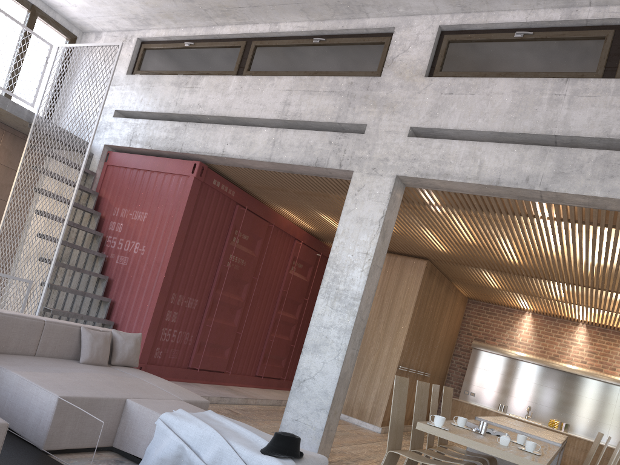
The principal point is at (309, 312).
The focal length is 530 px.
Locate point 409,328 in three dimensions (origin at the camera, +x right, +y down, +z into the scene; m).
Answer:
(1.80, 0.29, 9.60)

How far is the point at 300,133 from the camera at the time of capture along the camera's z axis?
255 inches

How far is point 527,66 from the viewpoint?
5.44 meters

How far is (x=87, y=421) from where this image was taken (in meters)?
3.90

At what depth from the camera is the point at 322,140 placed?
20.7 ft

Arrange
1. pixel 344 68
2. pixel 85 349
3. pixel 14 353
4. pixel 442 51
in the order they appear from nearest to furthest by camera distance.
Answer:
1. pixel 14 353
2. pixel 85 349
3. pixel 442 51
4. pixel 344 68

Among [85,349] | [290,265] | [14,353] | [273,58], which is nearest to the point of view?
[14,353]

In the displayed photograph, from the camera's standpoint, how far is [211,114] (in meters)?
7.21

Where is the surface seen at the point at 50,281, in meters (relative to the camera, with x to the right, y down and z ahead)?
(-3.99, -0.48, 8.17)

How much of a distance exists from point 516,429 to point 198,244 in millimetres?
4934

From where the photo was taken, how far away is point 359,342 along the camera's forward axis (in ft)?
19.5

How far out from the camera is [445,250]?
8.75m

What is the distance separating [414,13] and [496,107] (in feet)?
5.21

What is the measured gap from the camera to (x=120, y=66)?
8.28 metres

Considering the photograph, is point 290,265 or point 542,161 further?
point 290,265

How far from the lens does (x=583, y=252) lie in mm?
6748

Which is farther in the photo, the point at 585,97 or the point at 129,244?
the point at 129,244

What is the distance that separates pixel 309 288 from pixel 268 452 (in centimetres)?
729

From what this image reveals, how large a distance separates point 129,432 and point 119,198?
4.86m

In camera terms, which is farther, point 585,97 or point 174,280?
point 174,280

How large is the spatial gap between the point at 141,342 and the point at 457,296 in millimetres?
7391

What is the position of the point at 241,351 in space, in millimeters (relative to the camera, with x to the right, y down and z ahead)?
(-1184, 677, 9228)

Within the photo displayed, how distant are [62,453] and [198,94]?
17.7 feet
